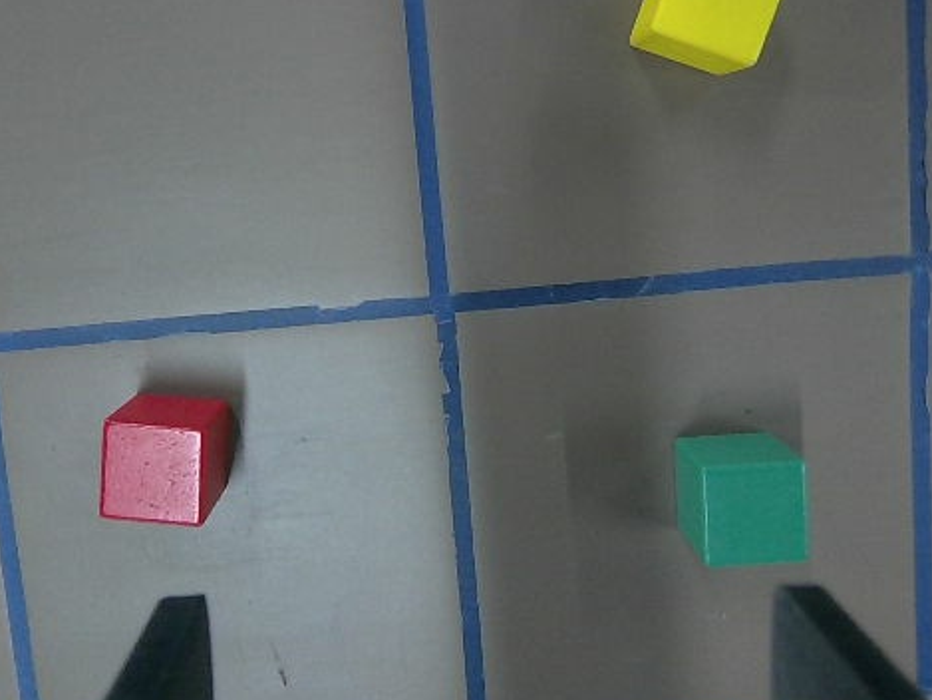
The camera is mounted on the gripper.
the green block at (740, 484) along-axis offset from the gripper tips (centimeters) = 26.2
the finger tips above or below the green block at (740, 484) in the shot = below
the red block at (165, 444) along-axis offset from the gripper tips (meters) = 0.260
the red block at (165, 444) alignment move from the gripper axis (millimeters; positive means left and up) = (128, -48)
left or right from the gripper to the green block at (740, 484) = right
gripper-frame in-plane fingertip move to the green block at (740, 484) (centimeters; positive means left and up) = (-13.7, -6.7)
